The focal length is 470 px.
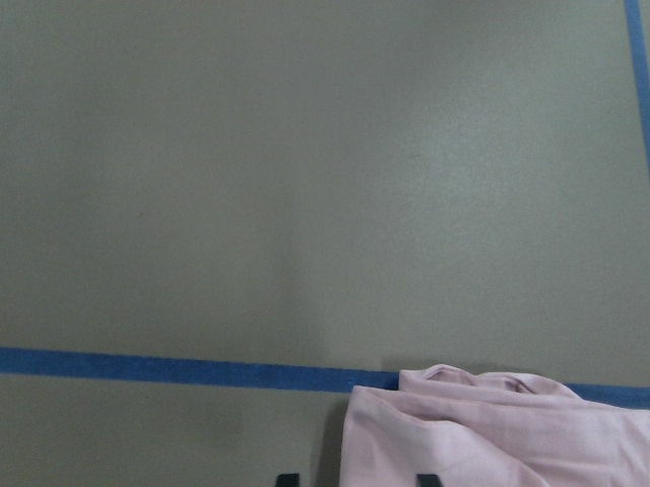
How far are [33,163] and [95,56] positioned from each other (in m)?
0.062

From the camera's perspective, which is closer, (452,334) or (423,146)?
(452,334)

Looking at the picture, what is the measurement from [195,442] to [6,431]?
7.2 cm

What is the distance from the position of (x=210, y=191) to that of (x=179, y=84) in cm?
5.9

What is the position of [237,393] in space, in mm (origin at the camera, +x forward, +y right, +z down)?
(197, -37, 61)

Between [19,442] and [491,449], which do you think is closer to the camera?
[19,442]

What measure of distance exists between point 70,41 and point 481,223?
222 millimetres

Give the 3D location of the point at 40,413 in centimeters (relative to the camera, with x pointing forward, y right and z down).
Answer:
(18.5, -11.2, 6.6)

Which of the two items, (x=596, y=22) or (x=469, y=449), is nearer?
(x=469, y=449)

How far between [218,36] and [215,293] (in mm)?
135

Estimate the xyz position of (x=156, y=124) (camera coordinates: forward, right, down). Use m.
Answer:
(0.226, -0.081, -0.058)

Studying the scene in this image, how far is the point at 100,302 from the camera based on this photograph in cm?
20.0

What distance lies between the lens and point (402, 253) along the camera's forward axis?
22.4 centimetres

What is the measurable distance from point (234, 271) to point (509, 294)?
0.425 ft

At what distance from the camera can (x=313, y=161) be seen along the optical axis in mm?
231

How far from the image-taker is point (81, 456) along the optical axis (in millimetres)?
183

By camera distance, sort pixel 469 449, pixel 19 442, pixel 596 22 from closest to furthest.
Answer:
pixel 19 442
pixel 469 449
pixel 596 22

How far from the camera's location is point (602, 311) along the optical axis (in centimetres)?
23.0

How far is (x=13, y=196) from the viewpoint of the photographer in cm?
20.8

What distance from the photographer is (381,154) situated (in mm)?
236

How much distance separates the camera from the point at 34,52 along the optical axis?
22.8 centimetres

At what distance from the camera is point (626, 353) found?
22.6cm

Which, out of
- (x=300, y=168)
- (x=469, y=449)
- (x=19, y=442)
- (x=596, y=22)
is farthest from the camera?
(x=596, y=22)
